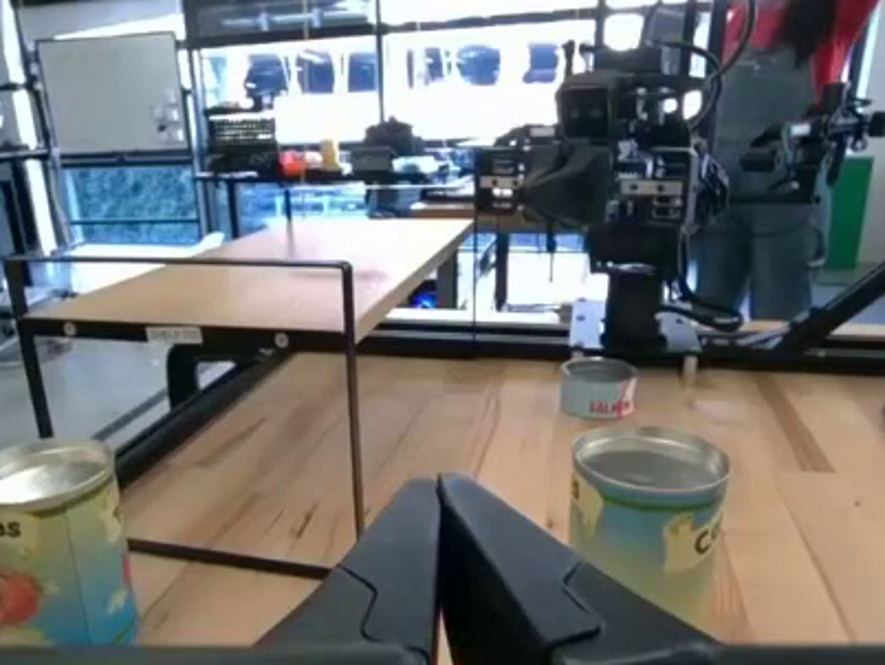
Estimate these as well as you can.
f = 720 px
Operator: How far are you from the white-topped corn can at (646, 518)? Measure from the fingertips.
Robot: roughly 21.9 cm
